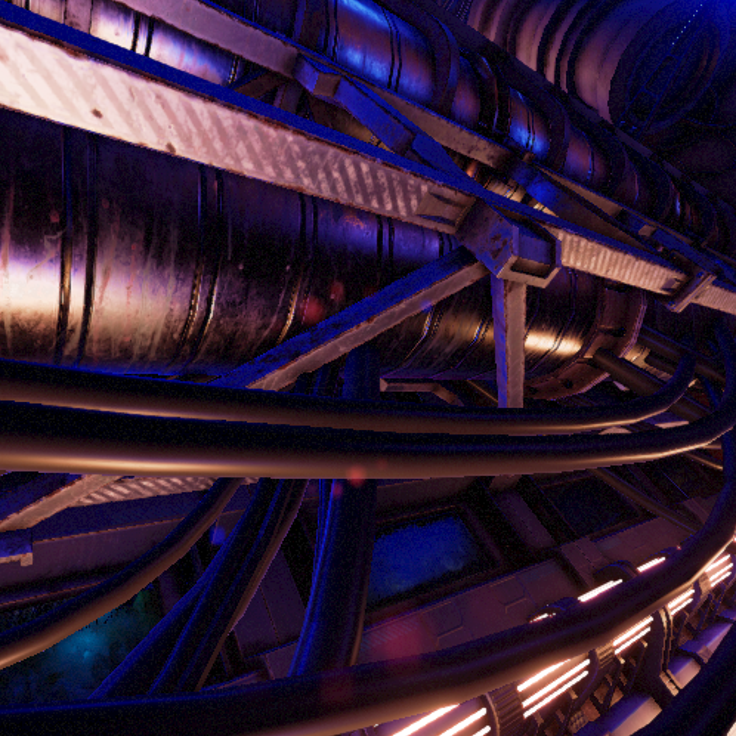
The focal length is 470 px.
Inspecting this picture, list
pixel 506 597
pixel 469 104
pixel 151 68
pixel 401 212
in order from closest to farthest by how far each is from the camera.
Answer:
pixel 151 68, pixel 401 212, pixel 469 104, pixel 506 597

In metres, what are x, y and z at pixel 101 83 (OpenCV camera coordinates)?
(-0.73, -0.76, 1.30)

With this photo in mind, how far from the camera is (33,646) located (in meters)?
1.63

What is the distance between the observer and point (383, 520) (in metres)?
6.89

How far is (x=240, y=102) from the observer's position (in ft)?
5.13

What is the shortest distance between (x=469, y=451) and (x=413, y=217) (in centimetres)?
117

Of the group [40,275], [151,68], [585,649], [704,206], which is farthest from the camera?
[704,206]

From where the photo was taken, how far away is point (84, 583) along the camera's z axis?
439 centimetres

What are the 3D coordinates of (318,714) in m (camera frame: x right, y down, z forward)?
(-0.11, 0.75, 0.96)

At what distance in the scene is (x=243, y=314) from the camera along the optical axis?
2.23 m

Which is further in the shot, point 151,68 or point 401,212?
point 401,212

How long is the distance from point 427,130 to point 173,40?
7.09 feet

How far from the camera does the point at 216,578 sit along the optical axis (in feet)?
4.15

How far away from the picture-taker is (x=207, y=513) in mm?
2377

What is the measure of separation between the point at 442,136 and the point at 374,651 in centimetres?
510

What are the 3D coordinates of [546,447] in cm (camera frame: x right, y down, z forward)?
(60, 28, 163)

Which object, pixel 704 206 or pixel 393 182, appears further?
pixel 704 206

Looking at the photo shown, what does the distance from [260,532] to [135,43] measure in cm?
361

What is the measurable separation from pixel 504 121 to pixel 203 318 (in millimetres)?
4729

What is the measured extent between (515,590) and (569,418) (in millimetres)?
4955

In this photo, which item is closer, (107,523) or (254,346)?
(254,346)

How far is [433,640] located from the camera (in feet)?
16.9

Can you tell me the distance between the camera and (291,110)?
13.2 feet
